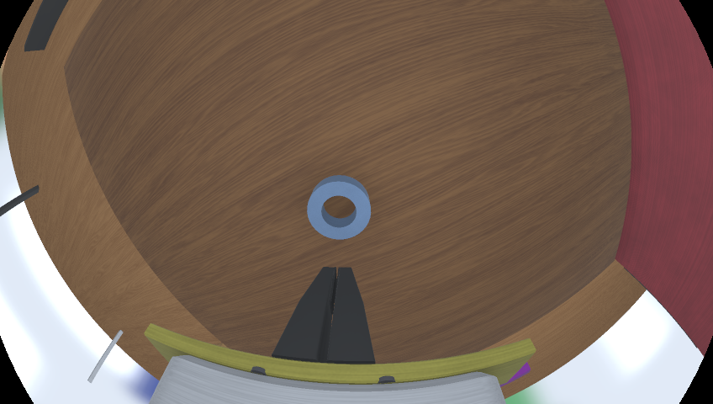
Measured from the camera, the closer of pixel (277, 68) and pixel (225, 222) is pixel (277, 68).
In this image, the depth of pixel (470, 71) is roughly 18.1 centimetres.
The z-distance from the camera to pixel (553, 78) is 17.6 centimetres.
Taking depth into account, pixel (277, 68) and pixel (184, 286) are 33.1 centimetres apart.
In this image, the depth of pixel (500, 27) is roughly 16.0 centimetres.
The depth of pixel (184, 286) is 28.1 centimetres.
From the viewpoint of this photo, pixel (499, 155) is 21.3 centimetres away.
